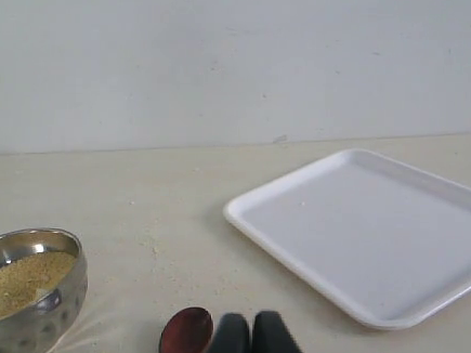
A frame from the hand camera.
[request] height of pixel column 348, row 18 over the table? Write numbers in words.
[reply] fifteen centimetres
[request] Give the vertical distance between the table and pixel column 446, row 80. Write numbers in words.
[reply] seven centimetres
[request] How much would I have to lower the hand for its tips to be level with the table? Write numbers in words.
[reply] twenty centimetres
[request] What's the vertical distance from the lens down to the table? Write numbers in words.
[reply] twenty-eight centimetres
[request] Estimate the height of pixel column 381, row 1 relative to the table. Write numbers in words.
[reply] sixteen centimetres
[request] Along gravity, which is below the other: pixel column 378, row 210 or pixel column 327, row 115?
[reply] pixel column 378, row 210
